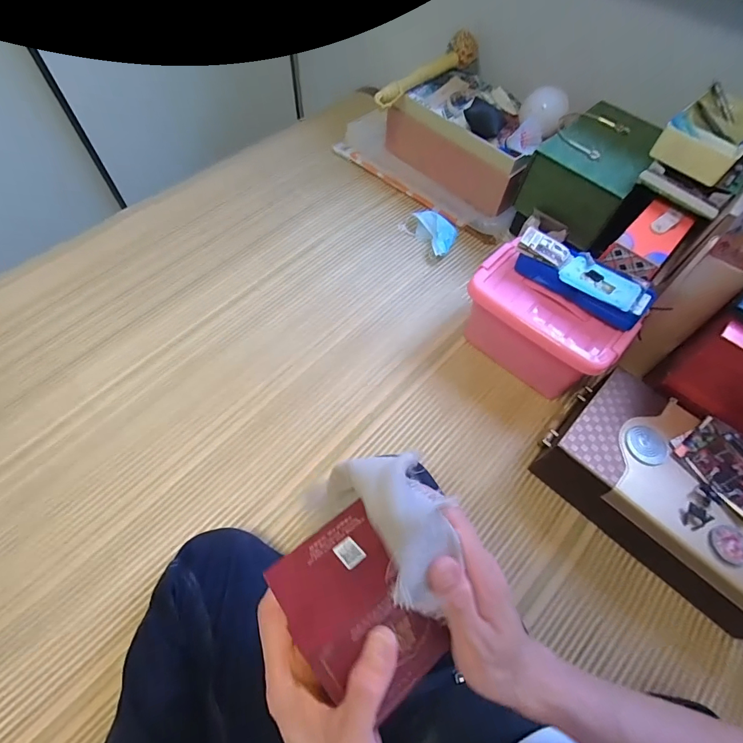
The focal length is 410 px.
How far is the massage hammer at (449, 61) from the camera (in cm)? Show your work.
Opposite edges: (383, 109), (476, 39)
Physical size across the view ≈ 25.8 cm
Size in the image = √((476 - 383)² + (109 - 39)²) = 116 px
Distance from the camera = focal length × physical size / size in the image = 410 × 25.8 / 116 = 91.2 cm
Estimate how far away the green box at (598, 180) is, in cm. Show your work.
Opposite edges: (641, 119), (568, 241)
Physical size across the view ≈ 29.2 cm
Size in the image = √((641 - 568)² + (241 - 119)²) = 142 px
Distance from the camera = focal length × physical size / size in the image = 410 × 29.2 / 142 = 84.3 cm
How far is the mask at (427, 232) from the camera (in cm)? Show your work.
Opposite edges: (411, 214), (452, 248)
Physical size across the view ≈ 11.9 cm
Size in the image = √((452 - 411)² + (248 - 214)²) = 53 px
Distance from the camera = focal length × physical size / size in the image = 410 × 11.9 / 53 = 92.1 cm
